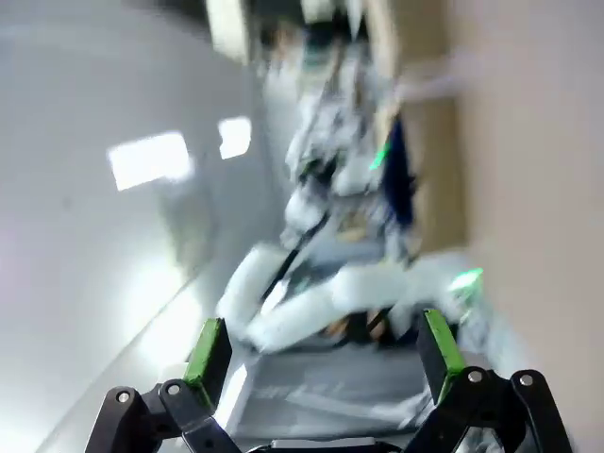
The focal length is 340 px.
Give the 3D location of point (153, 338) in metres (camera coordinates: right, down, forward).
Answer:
(-1.128, 0.792, 2.356)

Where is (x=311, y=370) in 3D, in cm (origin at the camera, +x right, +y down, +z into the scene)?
(13.3, 184.8, 440.0)

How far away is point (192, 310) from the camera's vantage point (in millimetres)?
3011

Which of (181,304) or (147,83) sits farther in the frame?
(181,304)

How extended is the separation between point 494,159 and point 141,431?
412 mm

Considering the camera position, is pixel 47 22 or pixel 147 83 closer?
pixel 47 22

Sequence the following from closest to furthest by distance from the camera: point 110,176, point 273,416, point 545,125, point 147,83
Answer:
1. point 545,125
2. point 110,176
3. point 147,83
4. point 273,416

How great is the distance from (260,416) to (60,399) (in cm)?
271.0

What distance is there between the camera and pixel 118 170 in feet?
6.970

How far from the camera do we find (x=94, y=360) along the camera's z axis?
67.72 inches

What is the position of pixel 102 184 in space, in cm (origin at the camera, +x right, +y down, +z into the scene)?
(-130.3, -32.2, 196.4)

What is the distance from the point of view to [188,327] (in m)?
2.878

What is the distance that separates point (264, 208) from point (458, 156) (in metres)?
5.073

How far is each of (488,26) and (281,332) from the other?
830 millimetres

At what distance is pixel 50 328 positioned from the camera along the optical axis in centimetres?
142.7

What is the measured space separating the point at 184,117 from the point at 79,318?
2173mm

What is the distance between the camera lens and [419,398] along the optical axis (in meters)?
1.127

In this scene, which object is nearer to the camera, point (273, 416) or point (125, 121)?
point (125, 121)

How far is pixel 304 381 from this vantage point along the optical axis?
13.959ft

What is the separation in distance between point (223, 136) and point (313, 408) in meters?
3.435

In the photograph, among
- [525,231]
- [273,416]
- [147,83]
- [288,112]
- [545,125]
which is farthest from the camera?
[288,112]

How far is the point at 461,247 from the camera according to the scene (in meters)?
0.515

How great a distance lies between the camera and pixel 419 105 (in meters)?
0.450
